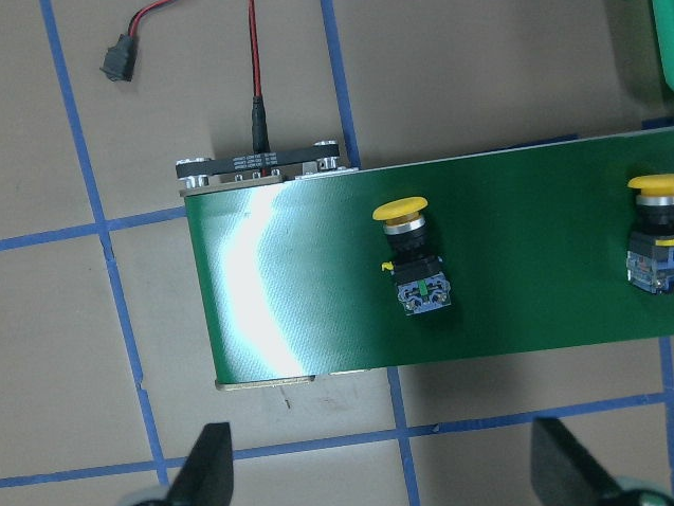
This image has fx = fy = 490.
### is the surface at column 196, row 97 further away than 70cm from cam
nope

